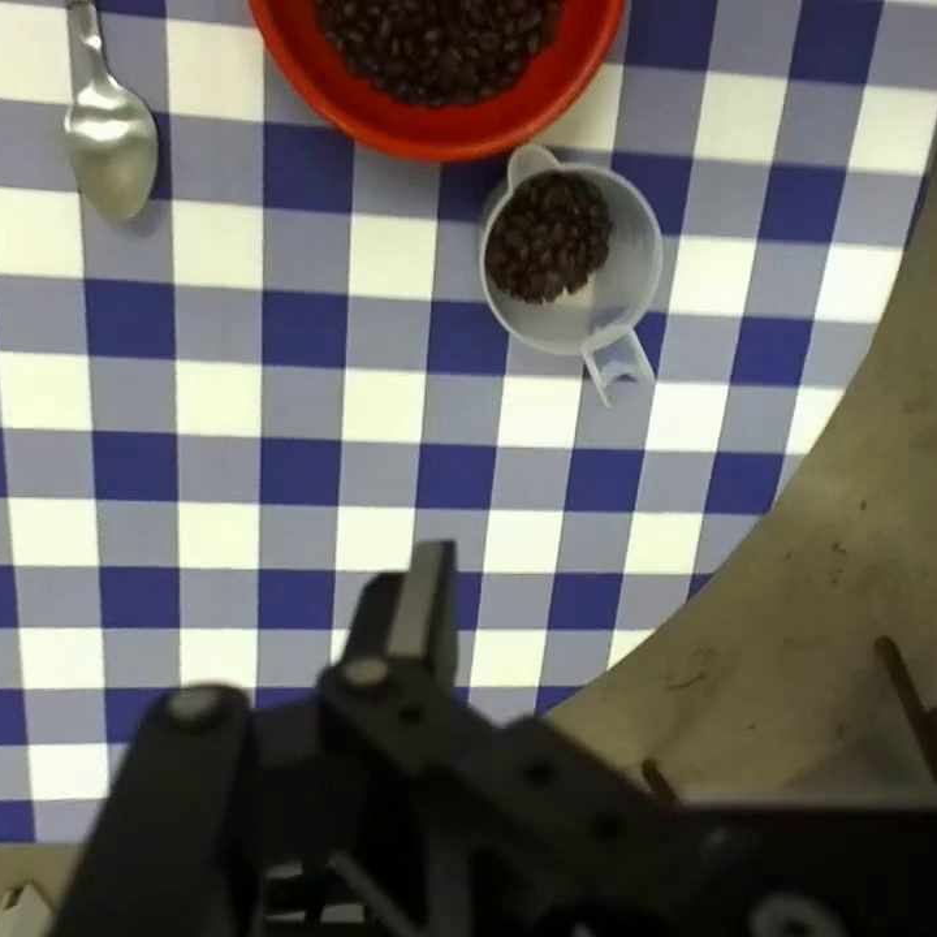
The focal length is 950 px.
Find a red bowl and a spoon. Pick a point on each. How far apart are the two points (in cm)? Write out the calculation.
Red bowl: pixel (473, 132), depth ≈ 44.6 cm
Spoon: pixel (108, 119), depth ≈ 44.9 cm
Difference in the image plane ≈ 17.1 cm
Depth difference = 44.9 − 44.6 = 0.3 cm
Distance = √(difference in the image plane² + depth difference²) = √(17.1² + 0.3²) = 17.1 cm
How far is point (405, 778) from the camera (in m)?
0.100
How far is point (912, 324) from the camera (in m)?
1.418
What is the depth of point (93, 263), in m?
0.478
